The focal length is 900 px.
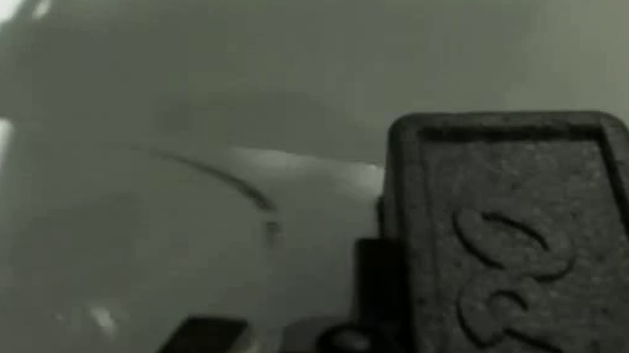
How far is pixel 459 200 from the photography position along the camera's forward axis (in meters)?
0.160

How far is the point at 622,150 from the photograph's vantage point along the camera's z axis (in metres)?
0.166

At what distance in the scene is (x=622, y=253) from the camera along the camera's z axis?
15.2cm

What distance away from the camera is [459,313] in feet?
0.468

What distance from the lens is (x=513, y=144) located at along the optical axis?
17.0cm

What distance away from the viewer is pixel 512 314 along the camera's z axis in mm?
144

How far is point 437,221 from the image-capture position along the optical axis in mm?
156

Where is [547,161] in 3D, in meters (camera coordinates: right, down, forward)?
(0.044, -0.003, 0.167)

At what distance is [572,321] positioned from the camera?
0.142 meters

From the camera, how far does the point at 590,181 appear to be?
164 mm

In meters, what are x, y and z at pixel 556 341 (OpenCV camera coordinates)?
(0.038, 0.026, 0.139)
